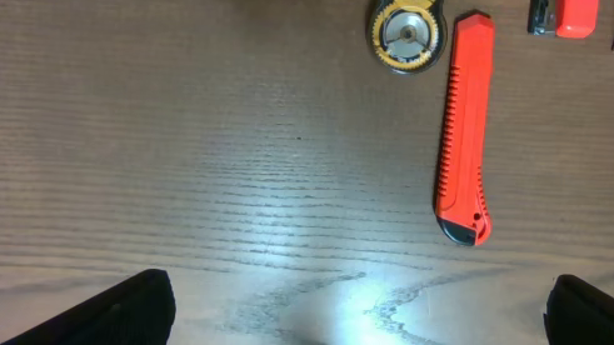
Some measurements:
How big is the sideways gap from the hand to the red utility knife at pixel column 462, row 211, and which way, in cm? -> right by 6.8
How far must you still advance to be level with the red utility knife at pixel column 462, row 211, in cm? -> 15.0
